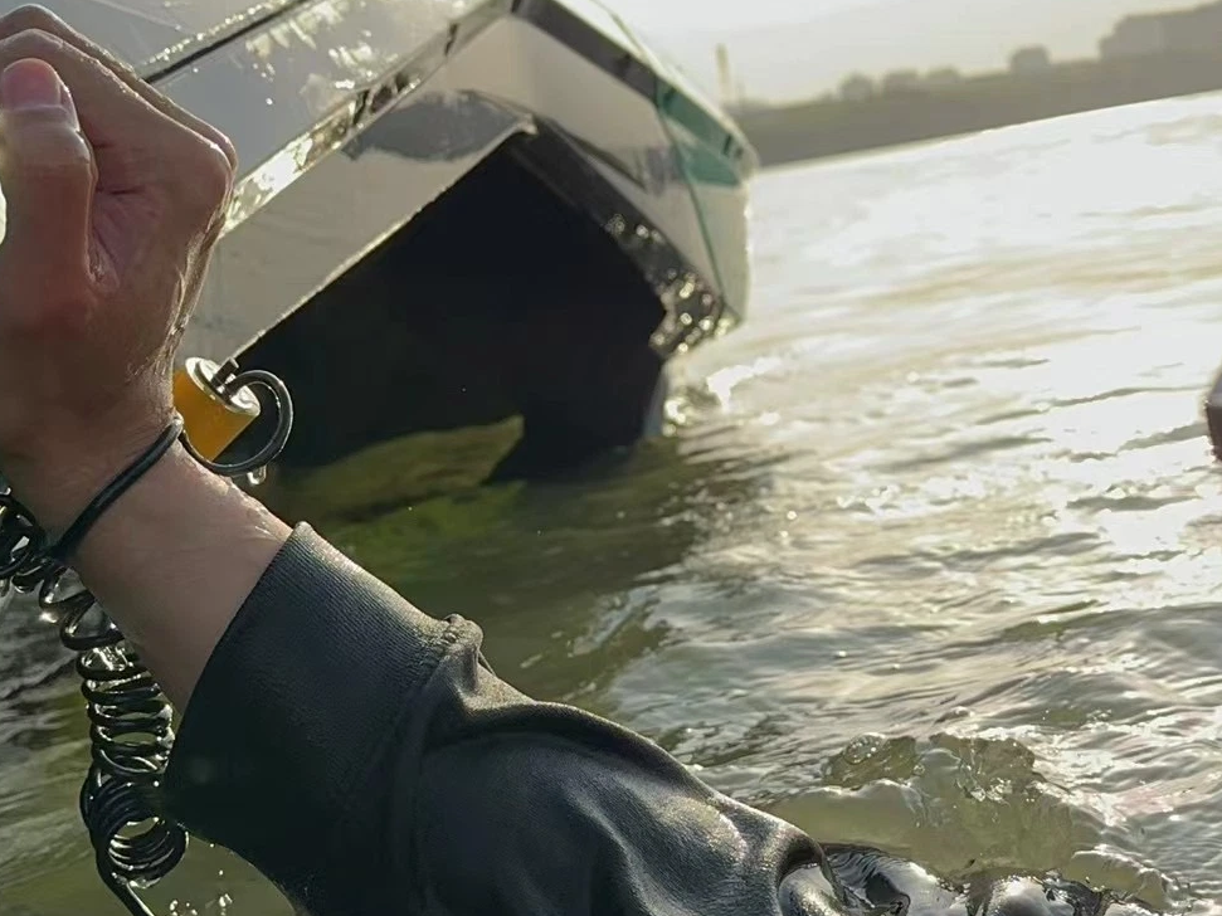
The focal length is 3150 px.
Question: Say the depth of the black cord bracelet. [mm] Roughly is fine.
Answer: 920

Question: Camera distance of the coiled leash? [mm] Roughly is fine.
Answer: 974

